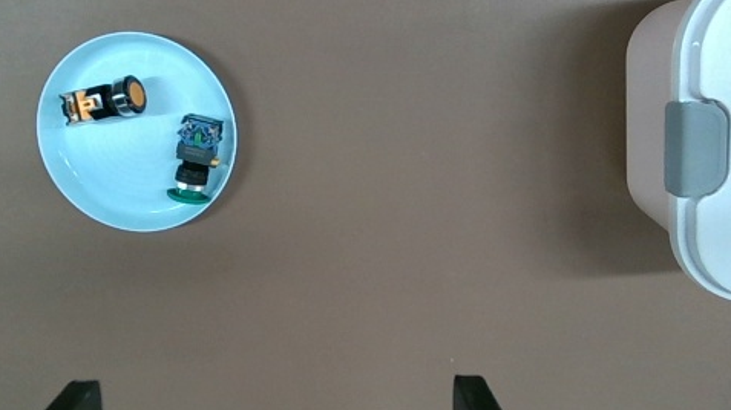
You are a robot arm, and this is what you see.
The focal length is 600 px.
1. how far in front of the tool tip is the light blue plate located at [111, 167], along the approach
About 40.6 cm along the axis.
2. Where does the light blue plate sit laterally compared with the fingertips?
18.9 cm to the left, roughly.
